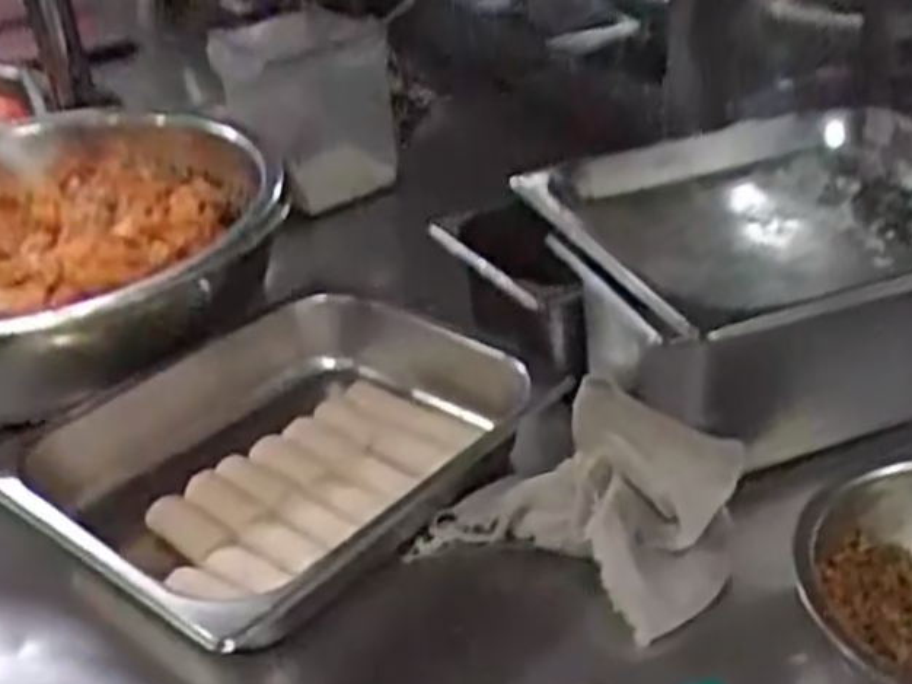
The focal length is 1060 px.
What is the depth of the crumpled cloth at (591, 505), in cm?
70.5
